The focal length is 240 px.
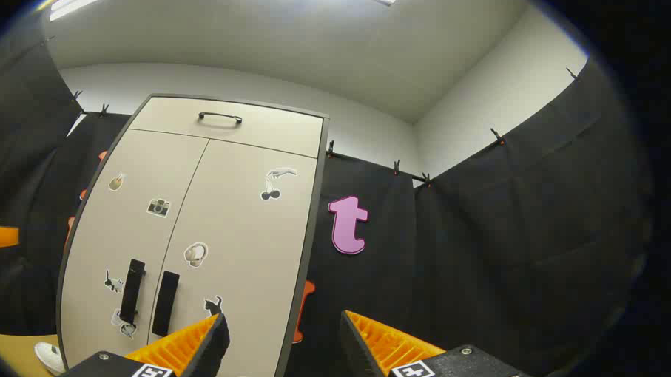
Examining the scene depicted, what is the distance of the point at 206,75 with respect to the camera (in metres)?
1.806

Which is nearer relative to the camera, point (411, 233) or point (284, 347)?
point (284, 347)

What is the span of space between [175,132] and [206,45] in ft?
6.457

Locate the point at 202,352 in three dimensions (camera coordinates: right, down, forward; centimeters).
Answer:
(-6.0, 9.1, 7.5)

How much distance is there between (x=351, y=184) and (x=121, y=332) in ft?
3.968

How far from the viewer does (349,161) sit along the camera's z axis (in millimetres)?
1369

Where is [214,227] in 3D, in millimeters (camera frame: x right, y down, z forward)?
(-224, 82, 398)

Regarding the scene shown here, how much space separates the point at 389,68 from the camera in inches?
79.56

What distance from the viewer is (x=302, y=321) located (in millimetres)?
842

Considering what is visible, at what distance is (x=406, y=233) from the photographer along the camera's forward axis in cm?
114.2

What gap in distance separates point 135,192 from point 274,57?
2.158 meters

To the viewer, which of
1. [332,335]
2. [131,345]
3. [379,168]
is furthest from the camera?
[379,168]

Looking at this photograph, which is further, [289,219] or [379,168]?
[379,168]

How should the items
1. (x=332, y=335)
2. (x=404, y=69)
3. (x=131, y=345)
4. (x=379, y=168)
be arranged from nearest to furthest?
(x=131, y=345) < (x=332, y=335) < (x=379, y=168) < (x=404, y=69)

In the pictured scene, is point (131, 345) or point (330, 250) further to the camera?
point (330, 250)

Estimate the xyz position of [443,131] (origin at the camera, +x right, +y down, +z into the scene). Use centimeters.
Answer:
(105.2, -61.2, 205.3)

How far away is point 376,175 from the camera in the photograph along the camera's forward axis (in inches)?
54.06

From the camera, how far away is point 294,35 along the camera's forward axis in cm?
170.5

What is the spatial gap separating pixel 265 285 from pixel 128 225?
30.7cm

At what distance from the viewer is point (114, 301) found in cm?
24.8

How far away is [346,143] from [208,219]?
1794 millimetres

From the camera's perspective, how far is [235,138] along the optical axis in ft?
1.646

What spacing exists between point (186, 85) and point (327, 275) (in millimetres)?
2103
